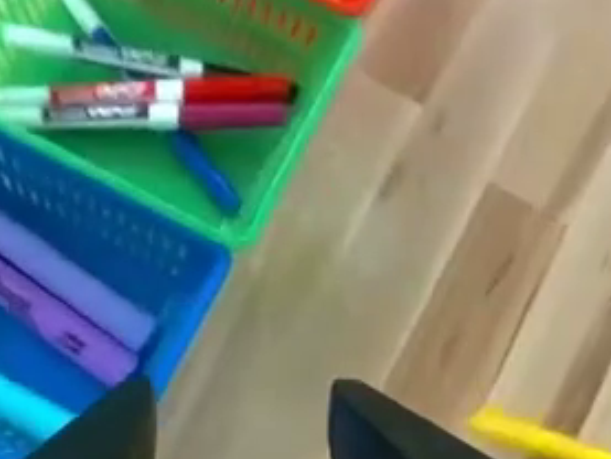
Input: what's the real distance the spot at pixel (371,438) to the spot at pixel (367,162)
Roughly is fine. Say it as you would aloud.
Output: Twenty-seven centimetres
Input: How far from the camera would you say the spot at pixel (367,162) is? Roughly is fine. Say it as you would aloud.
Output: Thirty-six centimetres
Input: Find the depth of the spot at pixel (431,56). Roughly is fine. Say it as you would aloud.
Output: Thirty-eight centimetres
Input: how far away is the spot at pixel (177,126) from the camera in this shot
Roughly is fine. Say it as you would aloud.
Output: Thirty-two centimetres
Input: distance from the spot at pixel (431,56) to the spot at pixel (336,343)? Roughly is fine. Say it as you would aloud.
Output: Fifteen centimetres
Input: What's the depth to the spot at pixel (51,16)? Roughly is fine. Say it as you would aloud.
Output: Thirty-four centimetres
